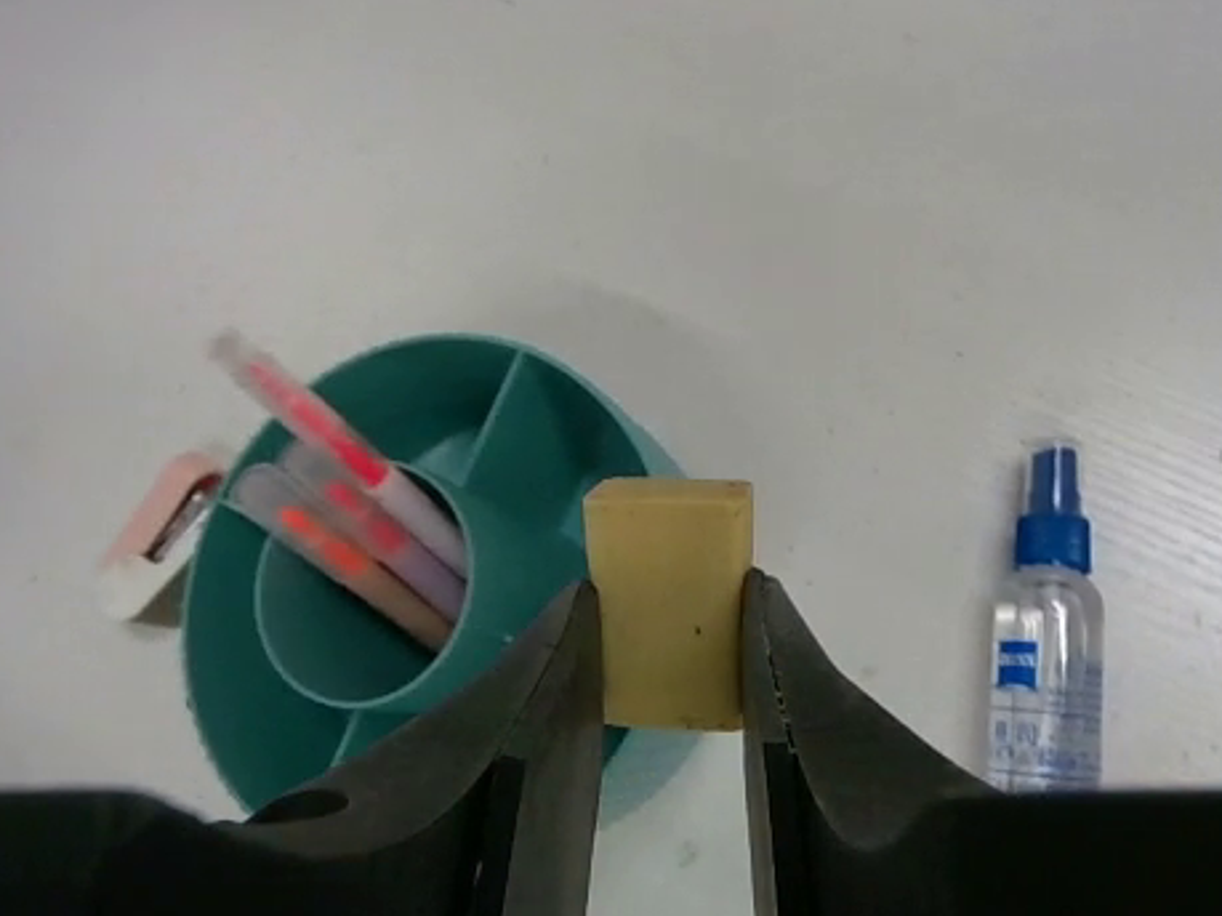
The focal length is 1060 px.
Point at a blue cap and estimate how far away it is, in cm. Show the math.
Pixel: (1055, 536)
Edges: (1052, 443), (1052, 563)
Apparent size = 563 - 443 = 120 px
Physical size ≈ 3.8 cm
Distance = focal length * physical size / apparent size = 1060 * 3.8 / 120 = 33.6 cm
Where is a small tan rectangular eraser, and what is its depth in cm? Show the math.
Pixel: (669, 544)
Edges: (668, 480), (668, 728)
Apparent size = 728 - 480 = 248 px
Physical size ≈ 3.5 cm
Distance = focal length * physical size / apparent size = 1060 * 3.5 / 248 = 15.0 cm
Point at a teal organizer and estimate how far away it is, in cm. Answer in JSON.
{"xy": [302, 677], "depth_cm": 26.0}
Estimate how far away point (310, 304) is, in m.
0.432
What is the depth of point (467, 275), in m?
0.417
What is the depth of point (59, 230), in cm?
48.0
